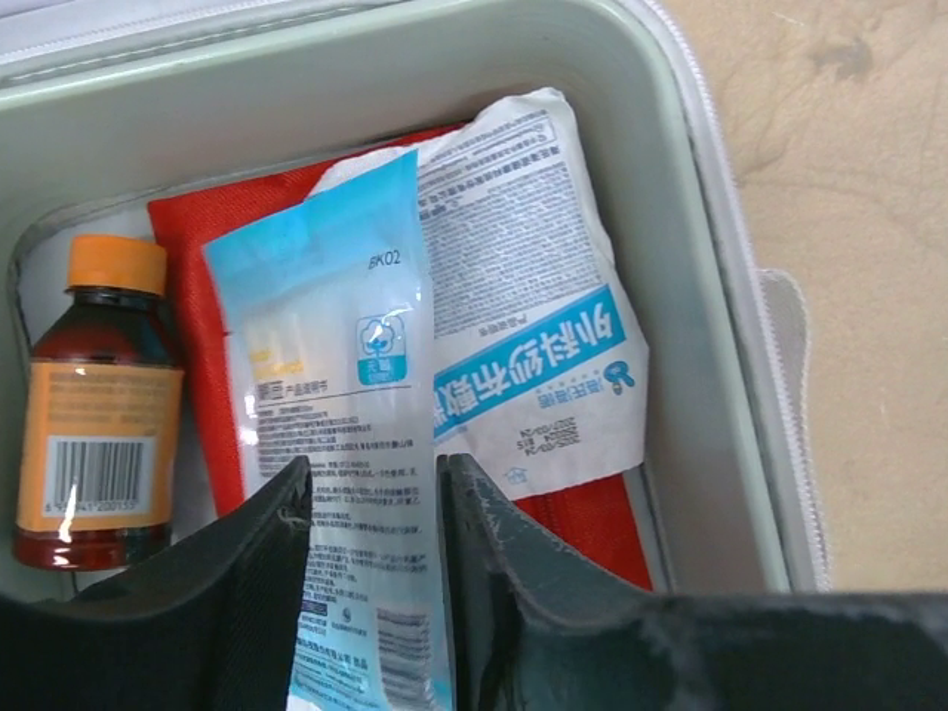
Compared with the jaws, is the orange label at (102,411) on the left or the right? left
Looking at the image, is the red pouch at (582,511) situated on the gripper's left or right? right
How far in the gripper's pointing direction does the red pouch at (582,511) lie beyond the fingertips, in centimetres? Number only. 1.8
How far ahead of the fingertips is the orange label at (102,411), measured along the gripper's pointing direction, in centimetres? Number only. 3.1
